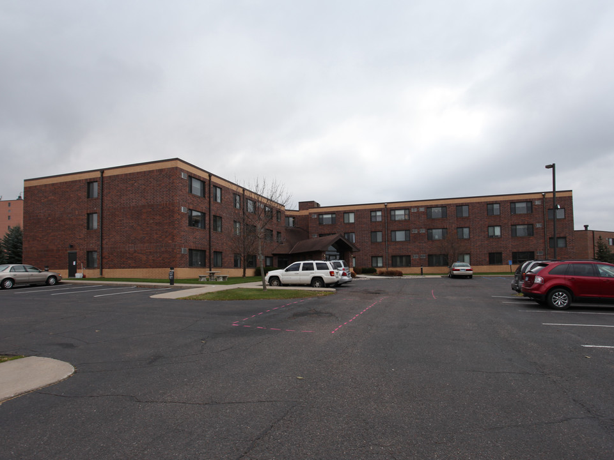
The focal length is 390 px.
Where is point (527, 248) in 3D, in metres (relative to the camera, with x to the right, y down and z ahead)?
(26.08, 2.25, 46.62)

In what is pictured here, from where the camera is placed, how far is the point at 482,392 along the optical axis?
4929mm

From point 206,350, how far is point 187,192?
2436cm

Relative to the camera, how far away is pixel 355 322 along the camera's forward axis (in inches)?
407

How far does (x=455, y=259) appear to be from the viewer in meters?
46.9

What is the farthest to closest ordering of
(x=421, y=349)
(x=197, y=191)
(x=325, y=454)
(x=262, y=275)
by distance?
(x=197, y=191) → (x=262, y=275) → (x=421, y=349) → (x=325, y=454)

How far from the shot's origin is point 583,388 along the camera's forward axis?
16.8 ft

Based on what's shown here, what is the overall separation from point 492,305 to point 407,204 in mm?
37544

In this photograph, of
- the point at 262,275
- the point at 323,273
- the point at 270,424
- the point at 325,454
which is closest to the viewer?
the point at 325,454

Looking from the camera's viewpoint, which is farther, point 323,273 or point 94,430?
point 323,273

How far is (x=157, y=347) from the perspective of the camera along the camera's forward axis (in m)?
7.56

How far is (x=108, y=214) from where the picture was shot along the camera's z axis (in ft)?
99.6

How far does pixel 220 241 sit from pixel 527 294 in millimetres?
25704

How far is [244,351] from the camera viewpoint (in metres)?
7.13

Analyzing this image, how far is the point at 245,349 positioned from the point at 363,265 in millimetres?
45409

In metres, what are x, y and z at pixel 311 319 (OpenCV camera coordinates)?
(0.11, 2.48, 10.78)

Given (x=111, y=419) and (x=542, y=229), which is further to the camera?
(x=542, y=229)

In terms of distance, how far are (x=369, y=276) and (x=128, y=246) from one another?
2348 centimetres

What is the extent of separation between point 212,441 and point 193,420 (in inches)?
23.7

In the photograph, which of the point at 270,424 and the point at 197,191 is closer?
the point at 270,424

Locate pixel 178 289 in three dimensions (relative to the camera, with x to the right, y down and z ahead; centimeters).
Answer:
(-727, 336, 2209)

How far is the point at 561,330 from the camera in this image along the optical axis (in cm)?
926

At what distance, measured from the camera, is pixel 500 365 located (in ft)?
20.4
